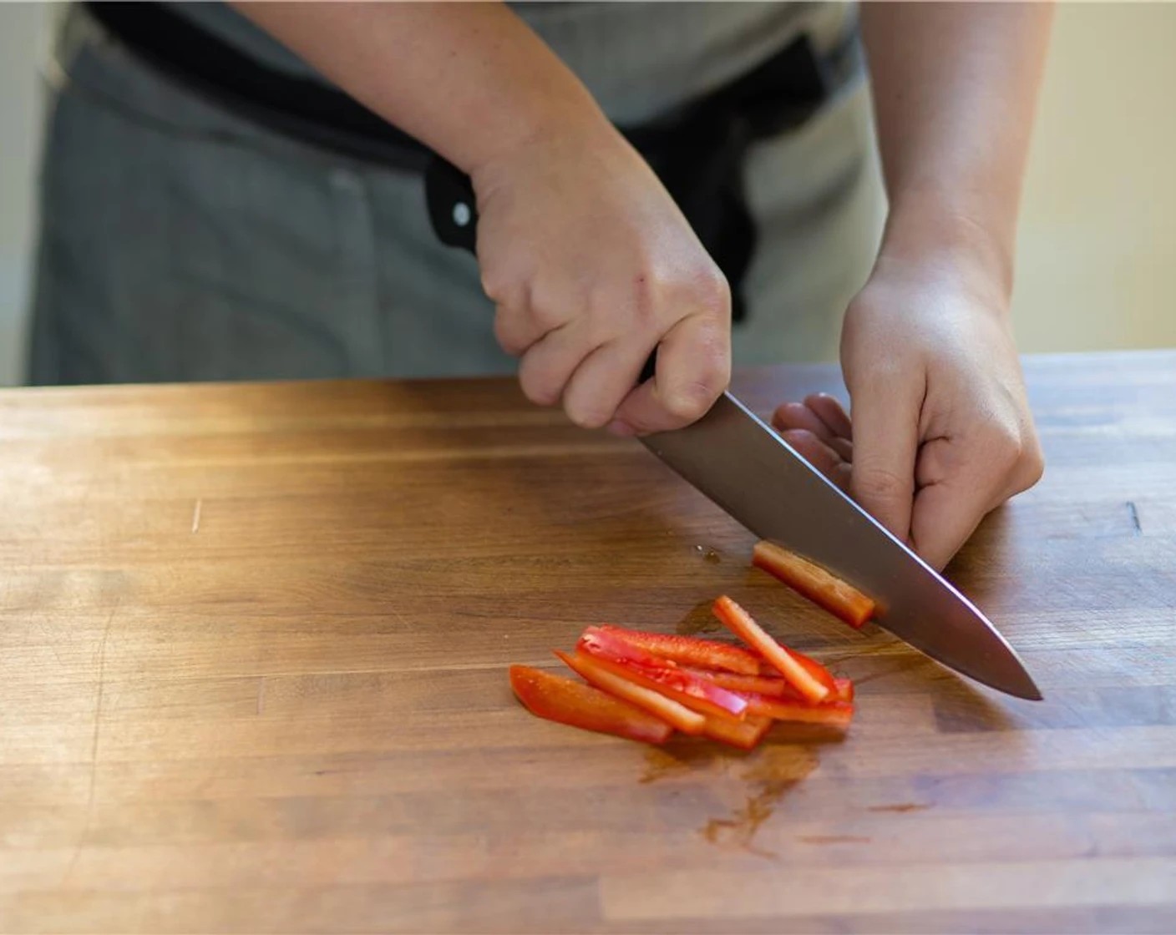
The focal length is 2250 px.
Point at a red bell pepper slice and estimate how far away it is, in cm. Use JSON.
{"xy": [686, 649], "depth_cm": 83.8}
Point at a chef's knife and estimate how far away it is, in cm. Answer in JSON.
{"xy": [798, 507], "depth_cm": 88.0}
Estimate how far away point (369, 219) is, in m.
1.108
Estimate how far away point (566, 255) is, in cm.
90.6
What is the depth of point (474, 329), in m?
1.144
